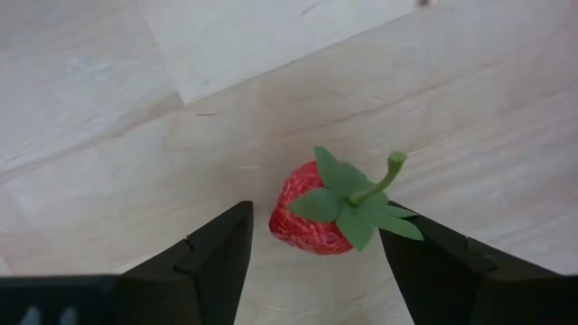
If you measured straight from the spot at pixel column 291, row 136 to the red strawberry near column 302, row 221 with a ruler, what would you get (centimetres)?
Answer:
~3.2 centimeters
If you measured straight from the spot at pixel column 124, row 270 to the spot at pixel column 24, row 133 with a ruler, what would you get (centimetres)?
Answer:
~6.3 centimeters
If you measured straight from the spot at pixel column 58, row 235 to the spot at pixel column 396, row 46 with a ruler, what would you get (centimetres)?
Answer:
~14.6 centimeters
If you measured straight from the spot at pixel column 510, row 181 to the spot at pixel column 145, row 43 with a ruler, what would you get (centimetres)?
Answer:
~14.4 centimeters
What's the camera's distance to the red strawberry near column 302, row 221 (centimetres)?
Answer:
Roughly 9.5 centimeters from the viewpoint.
